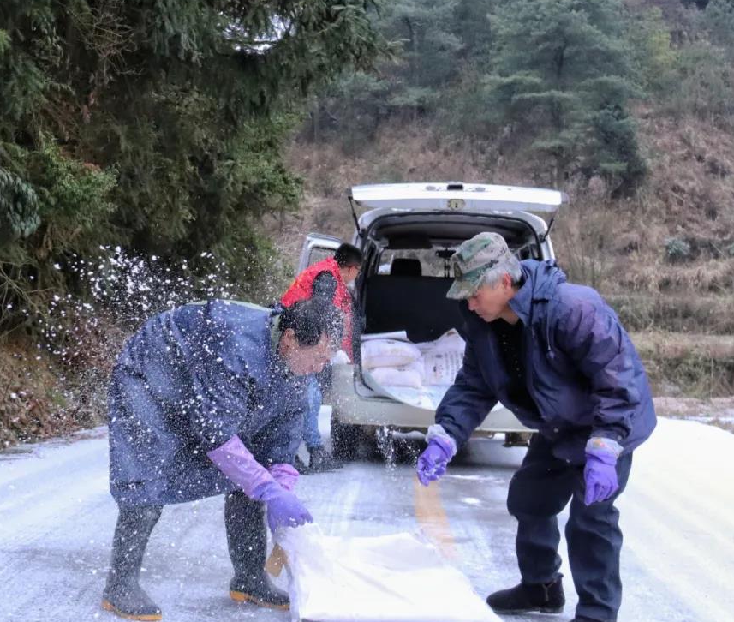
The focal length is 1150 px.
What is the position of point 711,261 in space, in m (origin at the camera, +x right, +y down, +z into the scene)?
(10.87, -1.55, 36.79)

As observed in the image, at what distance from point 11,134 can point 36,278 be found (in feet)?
8.32

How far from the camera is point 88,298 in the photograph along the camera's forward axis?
1397cm

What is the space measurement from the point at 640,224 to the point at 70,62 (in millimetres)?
32958

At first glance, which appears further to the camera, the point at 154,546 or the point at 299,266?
the point at 299,266

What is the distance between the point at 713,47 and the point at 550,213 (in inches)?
1915

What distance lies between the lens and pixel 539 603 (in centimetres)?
486

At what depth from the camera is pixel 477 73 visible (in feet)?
170

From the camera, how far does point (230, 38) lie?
11557mm

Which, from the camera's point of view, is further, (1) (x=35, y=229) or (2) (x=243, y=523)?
(1) (x=35, y=229)

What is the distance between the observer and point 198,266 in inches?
683

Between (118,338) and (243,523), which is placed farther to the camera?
(118,338)

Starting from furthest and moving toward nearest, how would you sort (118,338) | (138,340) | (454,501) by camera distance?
(118,338), (454,501), (138,340)

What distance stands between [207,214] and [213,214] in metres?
0.10

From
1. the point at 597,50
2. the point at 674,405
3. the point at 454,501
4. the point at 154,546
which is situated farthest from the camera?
the point at 597,50

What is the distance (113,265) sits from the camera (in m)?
14.3

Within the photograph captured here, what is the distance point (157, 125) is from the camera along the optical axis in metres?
13.7

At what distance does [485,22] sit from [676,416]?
40703 mm

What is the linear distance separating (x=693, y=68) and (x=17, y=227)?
46817 mm

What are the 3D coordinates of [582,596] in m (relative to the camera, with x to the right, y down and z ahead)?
(0.82, 1.08, 4.39)

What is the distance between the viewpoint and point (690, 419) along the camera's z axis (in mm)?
15273

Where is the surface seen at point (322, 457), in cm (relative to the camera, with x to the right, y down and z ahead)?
(-35, 114, 900)

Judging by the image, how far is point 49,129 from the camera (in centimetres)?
1193
